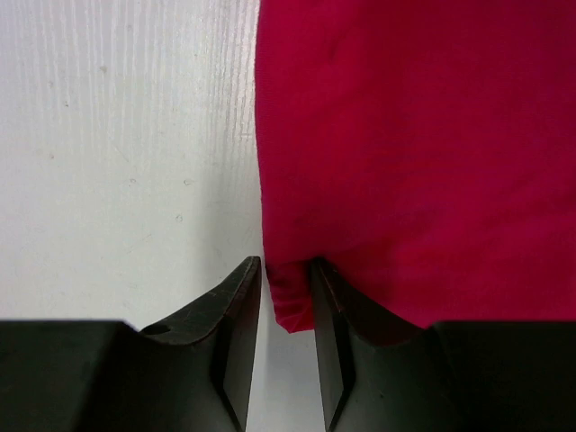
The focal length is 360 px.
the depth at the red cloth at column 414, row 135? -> Roughly 13.9 cm from the viewpoint.
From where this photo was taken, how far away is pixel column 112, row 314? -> I'd estimate 17.7 cm.
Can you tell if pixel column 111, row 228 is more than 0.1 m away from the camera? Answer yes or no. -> yes
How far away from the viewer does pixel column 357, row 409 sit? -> Around 6.3 cm.
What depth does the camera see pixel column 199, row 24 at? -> I'd say 14.0 cm.
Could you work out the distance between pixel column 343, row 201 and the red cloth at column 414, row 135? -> That's roughly 3.8 cm.
